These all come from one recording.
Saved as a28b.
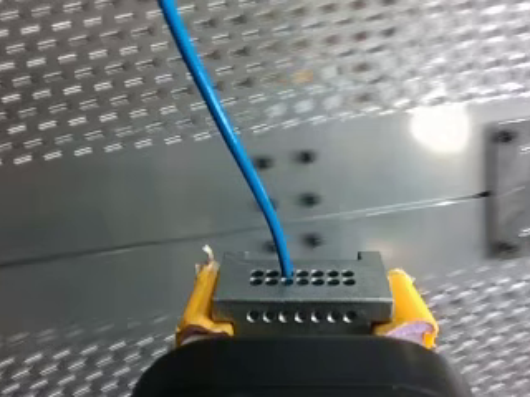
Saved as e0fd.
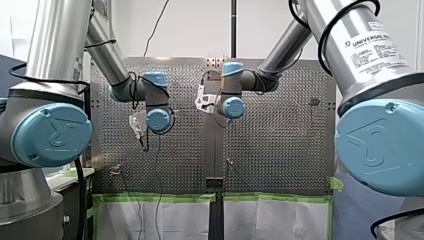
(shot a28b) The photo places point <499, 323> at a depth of 0.370 m.
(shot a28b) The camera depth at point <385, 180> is 0.351 m.
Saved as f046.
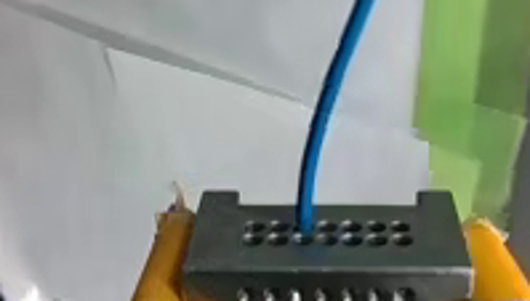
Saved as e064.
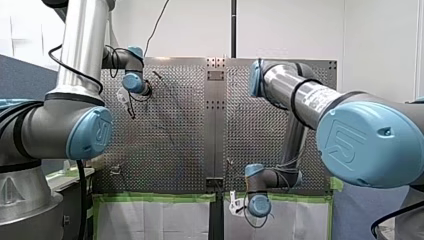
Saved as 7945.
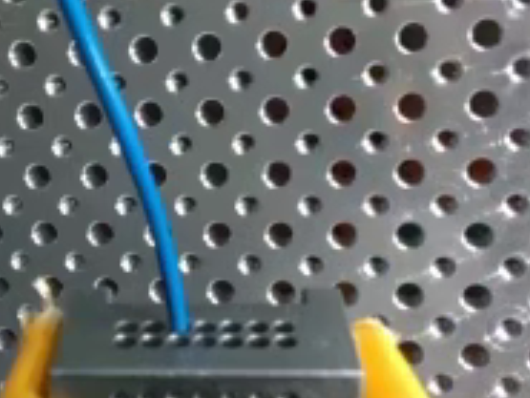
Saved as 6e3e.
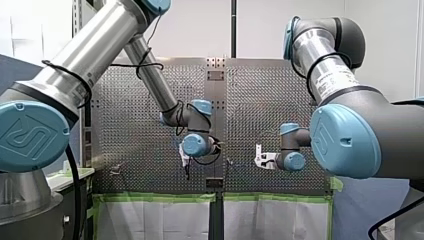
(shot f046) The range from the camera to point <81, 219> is 0.558 m.
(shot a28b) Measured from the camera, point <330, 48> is 0.337 m away.
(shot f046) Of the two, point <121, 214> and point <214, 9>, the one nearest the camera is point <214, 9>.
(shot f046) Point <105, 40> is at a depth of 0.462 m.
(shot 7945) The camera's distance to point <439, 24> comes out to 0.254 m.
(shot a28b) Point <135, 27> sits 0.334 m from the camera.
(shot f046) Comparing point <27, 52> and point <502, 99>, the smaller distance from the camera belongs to point <502, 99>.
